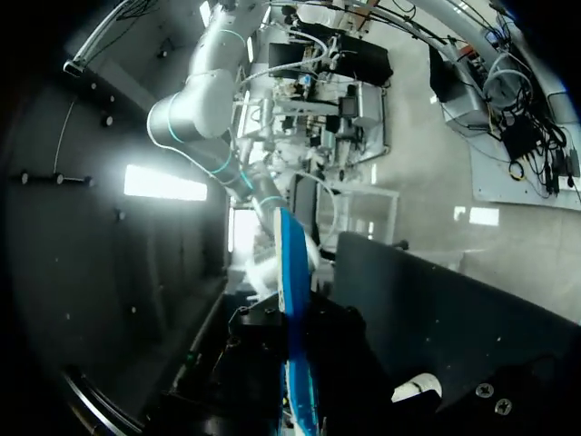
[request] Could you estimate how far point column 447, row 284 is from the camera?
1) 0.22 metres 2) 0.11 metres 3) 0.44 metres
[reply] 1) 0.22 metres
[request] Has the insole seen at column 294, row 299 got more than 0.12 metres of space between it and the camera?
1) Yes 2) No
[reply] 2) No
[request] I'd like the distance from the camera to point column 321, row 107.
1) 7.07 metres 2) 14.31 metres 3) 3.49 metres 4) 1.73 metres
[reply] 4) 1.73 metres
